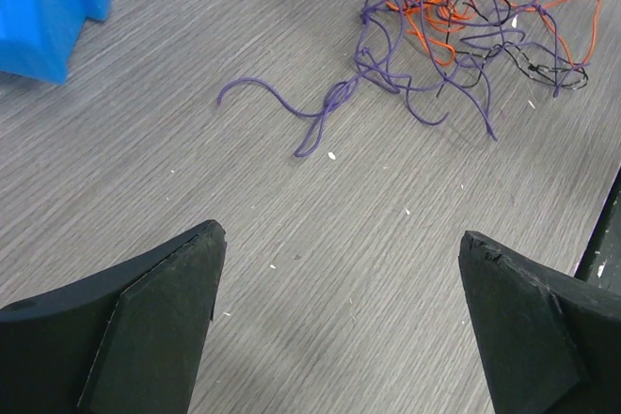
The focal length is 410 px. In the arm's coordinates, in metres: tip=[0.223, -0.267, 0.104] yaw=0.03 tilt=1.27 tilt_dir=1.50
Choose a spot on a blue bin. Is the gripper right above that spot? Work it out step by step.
Blue bin: pixel (24, 4)
Where the gripper would land: (296, 279)
Gap right in the picture ≈ -0.130 m
Gap up in the picture ≈ 0.095 m
Picture right, in the arm's axes = (cos(yaw), sin(yaw)) = (cos(0.03), sin(0.03)) = (1.000, 0.030)
Picture up, in the arm's axes = (-sin(yaw), cos(yaw)) = (-0.030, 1.000)
Move = gap right × picture right + gap up × picture up = -0.130 × (1.000, 0.030) + 0.095 × (-0.030, 1.000) = (-0.133, 0.091) m
Target = tip + move = (0.223, -0.267) + (-0.133, 0.091) = (0.090, -0.176) m
Distance to move = √((-0.133)² + 0.091²) = 0.161 m
Lined up (within 0.02 m)? 0.161 ≥ 0.02, so no
